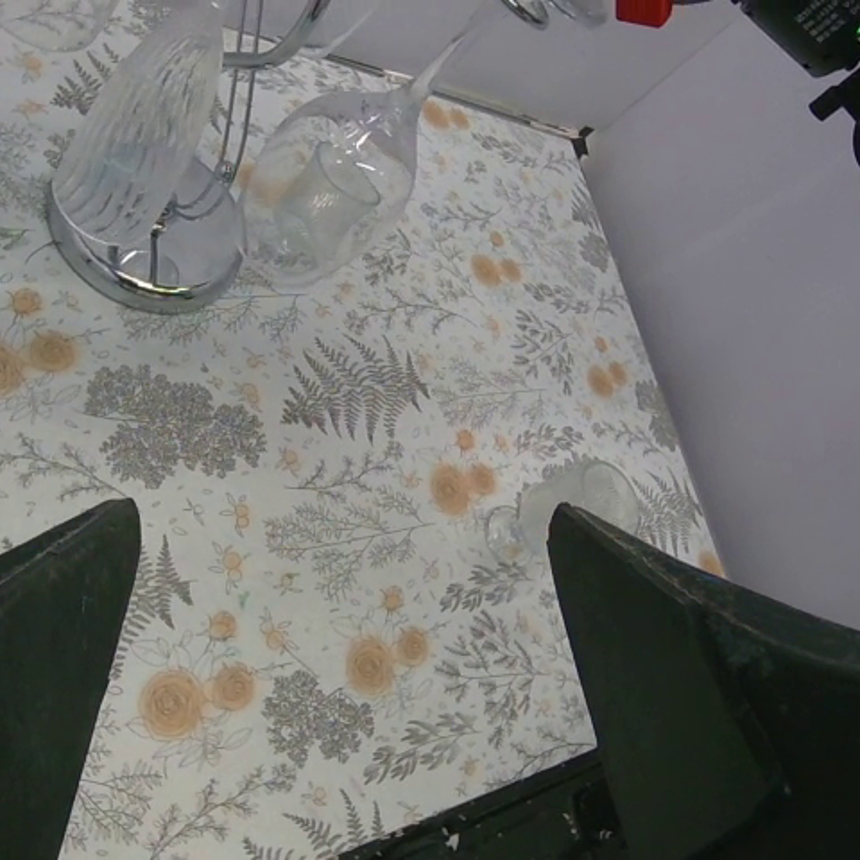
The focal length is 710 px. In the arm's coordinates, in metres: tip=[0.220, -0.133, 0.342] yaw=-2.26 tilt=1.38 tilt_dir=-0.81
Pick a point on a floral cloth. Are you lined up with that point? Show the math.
Floral cloth: pixel (335, 670)
Where the gripper would land if lowered vertically: (38, 684)
Error right in the image ≈ 0.192 m
Error up in the image ≈ 0.025 m
Image right, in the arm's axes = (cos(yaw), sin(yaw)) = (cos(-2.26), sin(-2.26)) = (-0.636, -0.772)
Image up, in the arm's axes = (-sin(yaw), cos(yaw)) = (0.772, -0.636)
Move = error right * image right + error up * image up = 0.192 * (-0.636, -0.772) + 0.025 * (0.772, -0.636) = (-0.103, -0.164) m
Goal = tip + move = (0.220, -0.133) + (-0.103, -0.164) = (0.117, -0.297) m
Distance to move = sqrt((-0.103)^2 + (-0.164)^2) = 0.194 m
Lined up (within 0.02 m)? 0.194 >= 0.02, so no
